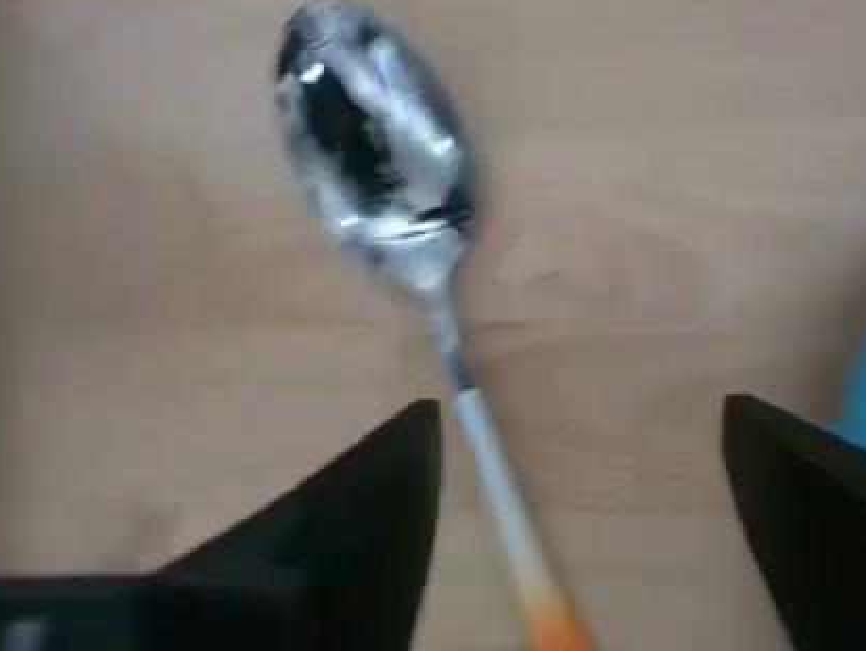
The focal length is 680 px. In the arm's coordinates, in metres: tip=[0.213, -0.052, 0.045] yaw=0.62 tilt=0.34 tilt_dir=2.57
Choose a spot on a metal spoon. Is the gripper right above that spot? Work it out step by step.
Metal spoon: pixel (375, 145)
Going straight down, the gripper lands at: (586, 369)
Error right in the image ≈ -0.050 m
Error up in the image ≈ 0.054 m
Image right, in the arm's axes = (cos(yaw), sin(yaw)) = (cos(0.62), sin(0.62)) = (0.814, 0.581)
Image up, in the arm's axes = (-sin(yaw), cos(yaw)) = (-0.581, 0.814)
Move = error right × image right + error up × image up = -0.050 × (0.814, 0.581) + 0.054 × (-0.581, 0.814) = (-0.072, 0.015) m
New position = tip + move = (0.213, -0.052) + (-0.072, 0.015) = (0.141, -0.037) m
Length of the move = √((-0.072)² + 0.015²) = 0.074 m
Lined up (within 0.02 m)? 0.074 ≥ 0.02, so no
